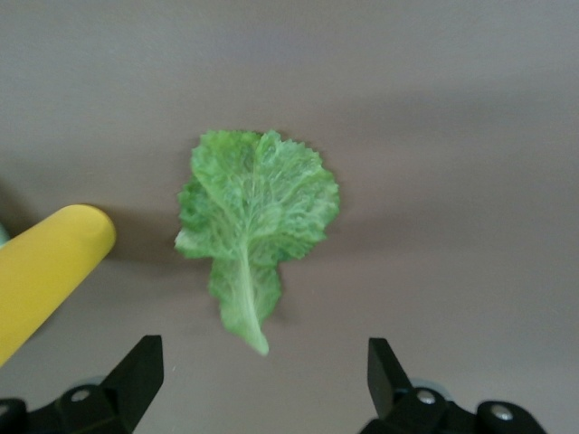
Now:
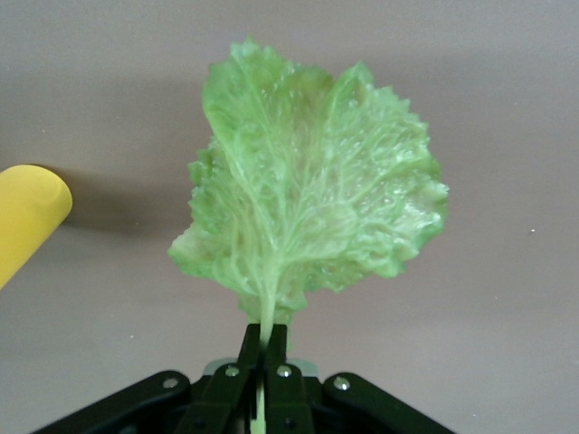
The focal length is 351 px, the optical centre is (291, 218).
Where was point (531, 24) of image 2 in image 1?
[534, 21]
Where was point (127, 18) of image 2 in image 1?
[154, 65]
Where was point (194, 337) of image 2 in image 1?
[232, 365]
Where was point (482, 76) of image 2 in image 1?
[492, 76]
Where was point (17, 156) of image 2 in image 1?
[67, 196]
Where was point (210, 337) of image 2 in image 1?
[248, 365]
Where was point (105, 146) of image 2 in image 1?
[140, 180]
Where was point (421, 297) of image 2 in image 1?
[463, 312]
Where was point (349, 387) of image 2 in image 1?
on the gripper
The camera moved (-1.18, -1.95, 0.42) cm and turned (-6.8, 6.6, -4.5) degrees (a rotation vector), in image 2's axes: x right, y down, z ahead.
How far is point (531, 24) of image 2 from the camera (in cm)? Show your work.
Match in image 1: (534, 21)
Lens distortion: small
With the camera's turn undone = (534, 21) rotated by (6.8, -6.6, 4.5) degrees = (509, -2)
Shift in y = -2 − 24 = -26 px
Pixels from centre = -2 − 218 = -220 px
Depth = (focal length × move down − pixels from centre × move ahead) / shift = (351 × (-1.95) − (-220) × 0.42) / (-26) = (-684.45 − (-92.4)) / (-26) = -592.05 / (-26) = 22.8 cm
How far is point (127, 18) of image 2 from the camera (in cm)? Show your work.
Match in image 1: (154, 65)
Lens distortion: small
With the camera's turn undone = (154, 65) rotated by (6.8, -6.6, 4.5) degrees = (110, -11)
Shift in y = -11 − 18 = -29 px
Pixels from centre = -11 − 218 = -229 px
Depth = (focal length × move down − pixels from centre × move ahead) / shift = (351 × (-1.95) − (-229) × 0.42) / (-29) = (-684.45 − (-96.18)) / (-29) = -588.27 / (-29) = 20.3 cm
